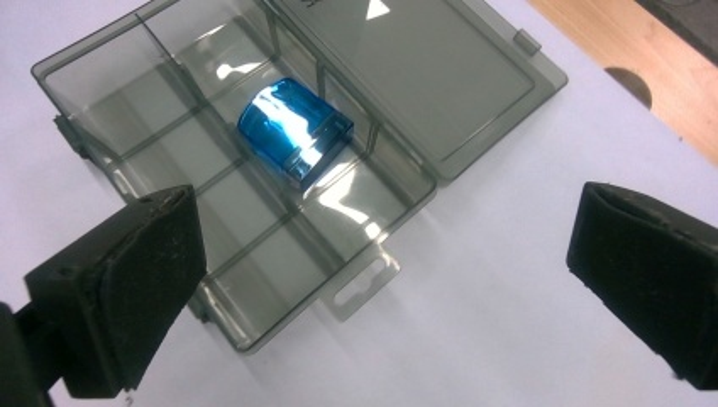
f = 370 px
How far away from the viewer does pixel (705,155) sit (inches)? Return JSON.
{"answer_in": 10.7}
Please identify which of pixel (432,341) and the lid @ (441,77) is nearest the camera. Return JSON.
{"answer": "pixel (432,341)"}
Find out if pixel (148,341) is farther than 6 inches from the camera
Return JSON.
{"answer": false}
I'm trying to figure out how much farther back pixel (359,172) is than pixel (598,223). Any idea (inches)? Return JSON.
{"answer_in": 6.2}
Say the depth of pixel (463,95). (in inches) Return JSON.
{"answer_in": 10.0}
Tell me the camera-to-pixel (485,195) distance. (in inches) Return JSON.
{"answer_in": 9.4}
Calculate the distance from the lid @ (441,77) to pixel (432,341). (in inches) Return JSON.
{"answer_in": 6.9}
